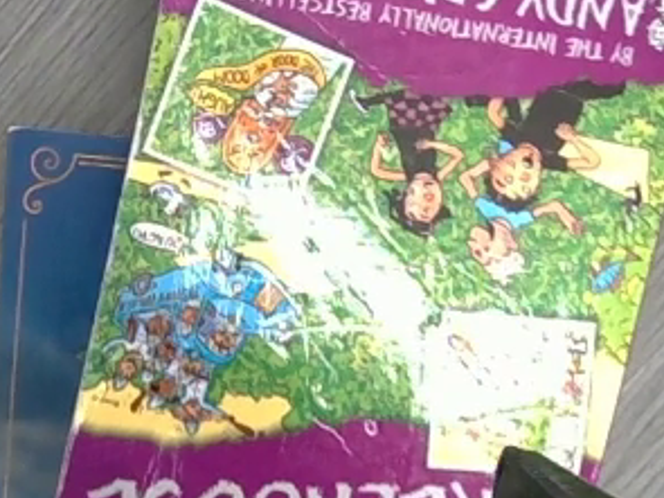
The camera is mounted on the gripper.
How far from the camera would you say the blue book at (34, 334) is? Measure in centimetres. 25.0 cm
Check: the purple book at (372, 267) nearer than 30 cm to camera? yes
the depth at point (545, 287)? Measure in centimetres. 24.0 cm
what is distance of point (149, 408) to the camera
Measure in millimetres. 221 mm
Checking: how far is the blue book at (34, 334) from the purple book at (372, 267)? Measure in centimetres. 9.1 cm
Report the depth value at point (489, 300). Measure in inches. 9.3 in
